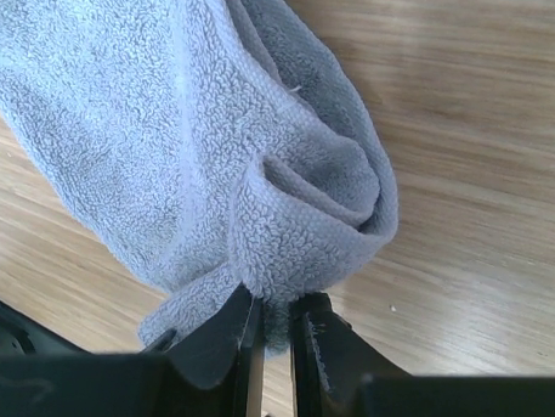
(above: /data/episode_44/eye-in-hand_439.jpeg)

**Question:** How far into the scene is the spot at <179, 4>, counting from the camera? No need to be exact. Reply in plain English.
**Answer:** From the viewpoint of this photo, the spot at <179, 4> is 14 cm away.

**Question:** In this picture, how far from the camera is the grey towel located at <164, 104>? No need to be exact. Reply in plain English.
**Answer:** The grey towel located at <164, 104> lies at roughly 16 cm from the camera.

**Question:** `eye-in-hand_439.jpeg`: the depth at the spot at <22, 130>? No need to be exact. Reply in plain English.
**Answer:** Along the camera's viewing axis, the spot at <22, 130> is 19 cm out.

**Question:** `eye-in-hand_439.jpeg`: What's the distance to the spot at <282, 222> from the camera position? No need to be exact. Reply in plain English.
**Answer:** The scene depth at the spot at <282, 222> is 11 cm.

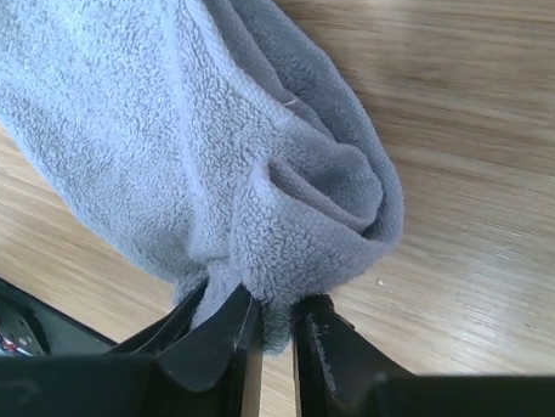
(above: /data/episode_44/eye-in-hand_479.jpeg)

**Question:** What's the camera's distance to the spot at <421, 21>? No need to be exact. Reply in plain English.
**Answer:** The camera sees the spot at <421, 21> at a depth of 11 cm.

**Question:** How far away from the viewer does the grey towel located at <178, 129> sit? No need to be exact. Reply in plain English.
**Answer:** The scene depth at the grey towel located at <178, 129> is 16 cm.

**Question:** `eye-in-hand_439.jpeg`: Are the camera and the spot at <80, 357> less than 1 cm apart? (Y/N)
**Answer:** N

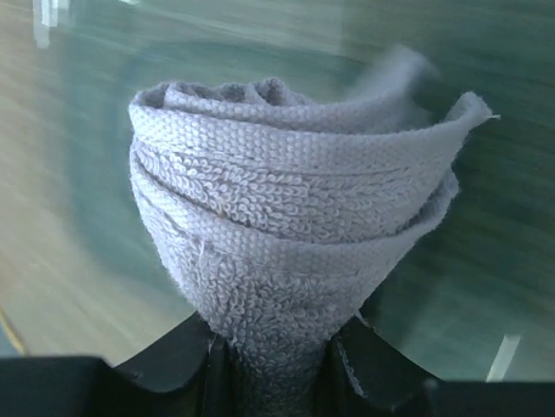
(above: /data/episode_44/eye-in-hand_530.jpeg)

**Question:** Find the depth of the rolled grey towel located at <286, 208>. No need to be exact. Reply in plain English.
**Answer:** The distance between the camera and the rolled grey towel located at <286, 208> comes out to 8 cm.

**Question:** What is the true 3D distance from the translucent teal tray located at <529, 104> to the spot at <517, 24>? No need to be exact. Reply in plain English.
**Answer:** The translucent teal tray located at <529, 104> and the spot at <517, 24> are 2 cm apart.

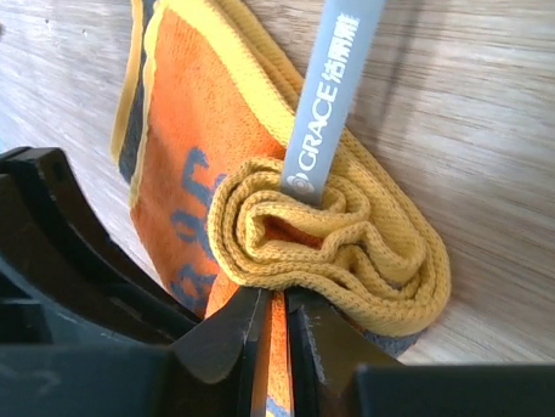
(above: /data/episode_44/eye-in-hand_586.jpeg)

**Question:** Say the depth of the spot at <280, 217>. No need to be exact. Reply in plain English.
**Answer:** The spot at <280, 217> appears at a camera distance of 12 cm.

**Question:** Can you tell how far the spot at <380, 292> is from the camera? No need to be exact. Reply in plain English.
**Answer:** The camera is separated from the spot at <380, 292> by 12 cm.

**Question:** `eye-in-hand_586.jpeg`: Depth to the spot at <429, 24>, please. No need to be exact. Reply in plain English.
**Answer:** The spot at <429, 24> appears at a camera distance of 10 cm.

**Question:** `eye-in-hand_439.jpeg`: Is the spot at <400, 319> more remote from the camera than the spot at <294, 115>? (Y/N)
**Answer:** Y

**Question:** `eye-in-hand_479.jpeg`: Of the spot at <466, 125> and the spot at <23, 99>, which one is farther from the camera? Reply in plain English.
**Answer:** Measured from the camera, the farther of the spot at <23, 99> and the spot at <466, 125> is the spot at <23, 99>.

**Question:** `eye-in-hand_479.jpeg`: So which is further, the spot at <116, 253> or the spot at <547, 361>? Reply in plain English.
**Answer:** Of the spot at <116, 253> and the spot at <547, 361>, the more distant from the viewpoint is the spot at <116, 253>.

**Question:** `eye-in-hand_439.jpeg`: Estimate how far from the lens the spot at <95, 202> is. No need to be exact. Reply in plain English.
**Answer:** The distance between the camera and the spot at <95, 202> comes out to 19 cm.

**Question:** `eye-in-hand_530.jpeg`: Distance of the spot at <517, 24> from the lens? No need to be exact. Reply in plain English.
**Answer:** The image puts the spot at <517, 24> at a depth of 13 cm.

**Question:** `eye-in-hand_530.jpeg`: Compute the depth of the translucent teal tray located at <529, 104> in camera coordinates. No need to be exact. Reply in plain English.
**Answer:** Measured from the camera, the translucent teal tray located at <529, 104> is 13 cm away.

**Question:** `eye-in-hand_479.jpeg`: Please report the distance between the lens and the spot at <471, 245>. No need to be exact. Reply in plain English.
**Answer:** The distance between the camera and the spot at <471, 245> comes out to 14 cm.

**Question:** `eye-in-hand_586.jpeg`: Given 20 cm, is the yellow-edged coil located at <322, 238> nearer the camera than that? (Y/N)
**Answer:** Y

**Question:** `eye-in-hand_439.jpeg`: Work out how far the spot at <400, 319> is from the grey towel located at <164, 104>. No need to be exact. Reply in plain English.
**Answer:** A string stretched from the spot at <400, 319> to the grey towel located at <164, 104> would measure 11 cm.

